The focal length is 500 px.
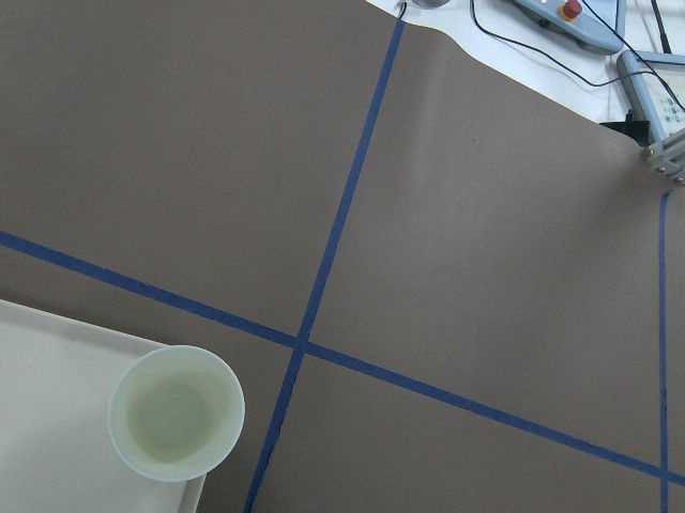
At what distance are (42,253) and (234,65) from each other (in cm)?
24.4

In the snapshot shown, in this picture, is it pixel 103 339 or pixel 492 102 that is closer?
pixel 103 339

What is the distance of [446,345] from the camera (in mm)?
462

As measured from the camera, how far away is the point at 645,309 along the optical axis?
1.853 feet

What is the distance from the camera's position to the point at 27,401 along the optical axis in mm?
334

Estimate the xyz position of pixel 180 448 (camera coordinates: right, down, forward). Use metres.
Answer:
(-0.116, 0.135, 0.354)

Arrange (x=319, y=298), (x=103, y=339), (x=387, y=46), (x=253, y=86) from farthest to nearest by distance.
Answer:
(x=387, y=46) > (x=253, y=86) > (x=319, y=298) > (x=103, y=339)

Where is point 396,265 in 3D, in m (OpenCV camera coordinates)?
(0.050, 0.006, 0.470)

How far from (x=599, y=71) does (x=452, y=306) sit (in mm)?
619

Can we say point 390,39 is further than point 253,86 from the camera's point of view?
Yes

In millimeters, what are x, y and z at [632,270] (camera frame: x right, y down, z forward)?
(335, 13, 576)

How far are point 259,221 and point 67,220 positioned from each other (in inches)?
5.85

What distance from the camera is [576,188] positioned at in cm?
58.7

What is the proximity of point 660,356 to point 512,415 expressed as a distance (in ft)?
0.713

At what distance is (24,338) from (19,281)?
0.043 metres

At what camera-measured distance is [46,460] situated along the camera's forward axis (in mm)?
327

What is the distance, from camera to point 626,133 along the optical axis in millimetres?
769

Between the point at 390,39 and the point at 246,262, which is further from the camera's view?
the point at 390,39

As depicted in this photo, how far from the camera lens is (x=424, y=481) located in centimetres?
41.4

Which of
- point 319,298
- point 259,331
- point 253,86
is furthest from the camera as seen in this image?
point 253,86

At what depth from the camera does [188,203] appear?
0.420 meters

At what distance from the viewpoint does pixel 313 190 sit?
46.5 centimetres

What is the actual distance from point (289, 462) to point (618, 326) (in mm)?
386
